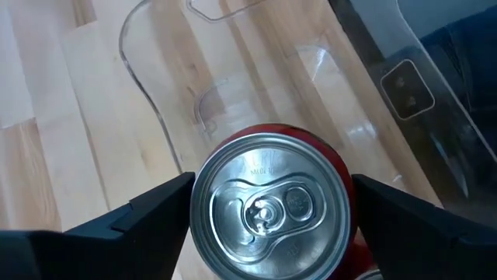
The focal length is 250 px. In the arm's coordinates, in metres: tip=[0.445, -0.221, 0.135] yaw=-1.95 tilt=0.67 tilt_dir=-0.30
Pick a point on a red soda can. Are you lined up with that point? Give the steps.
Red soda can: pixel (271, 210)
Where the gripper would land if it went straight down: (274, 186)
Gap right in the image: about -0.001 m
Gap up in the image: about -0.011 m
Image right, in the arm's axes = (cos(yaw), sin(yaw)) = (cos(-1.95), sin(-1.95)) = (-0.370, -0.929)
Image up, in the arm's axes = (-sin(yaw), cos(yaw)) = (0.929, -0.370)
Move = gap right * image right + gap up * image up = -0.001 * (-0.370, -0.929) + (-0.011) * (0.929, -0.370) = (-0.010, 0.005) m
New position = tip + move = (0.445, -0.221) + (-0.010, 0.005) = (0.435, -0.216) m
Length of the move = sqrt((-0.010)^2 + 0.005^2) = 0.011 m
Lined up (within 0.02 m)? 0.011 < 0.02, so yes
